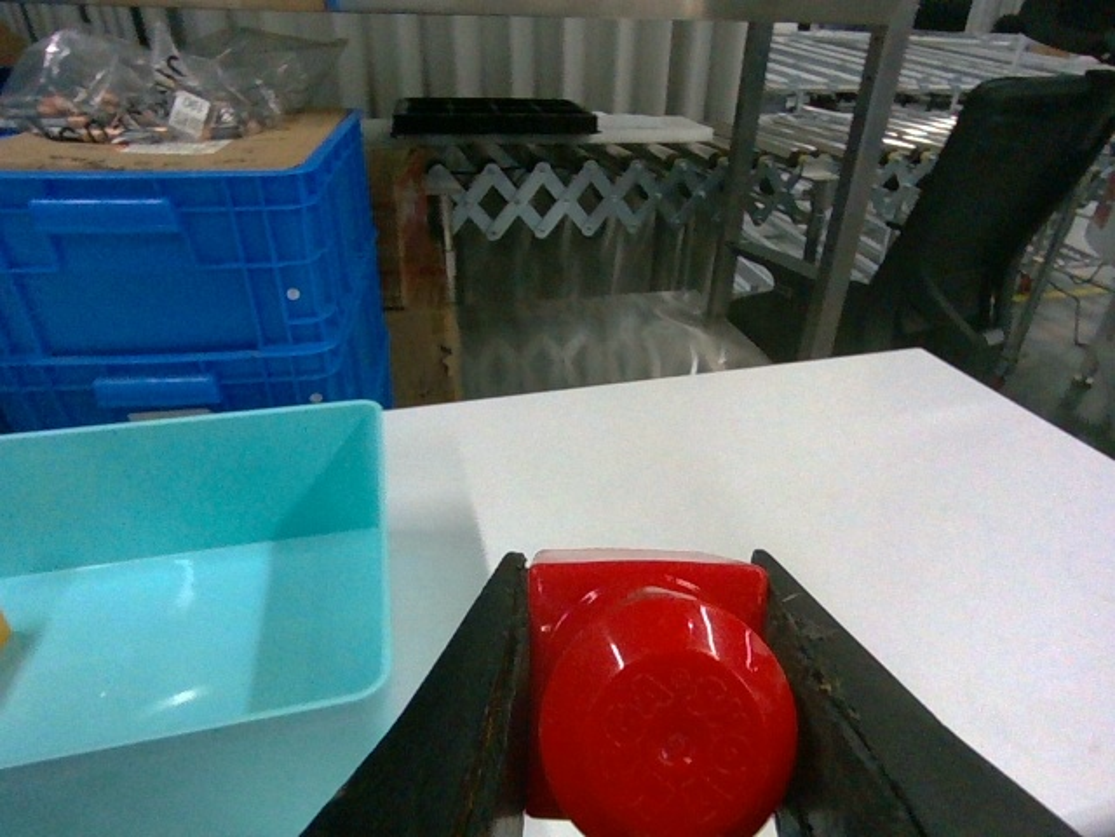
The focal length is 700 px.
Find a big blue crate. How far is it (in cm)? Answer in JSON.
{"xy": [122, 262], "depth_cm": 59.1}
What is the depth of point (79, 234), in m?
0.575
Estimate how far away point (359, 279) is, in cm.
80.8
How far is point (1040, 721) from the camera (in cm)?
39.5
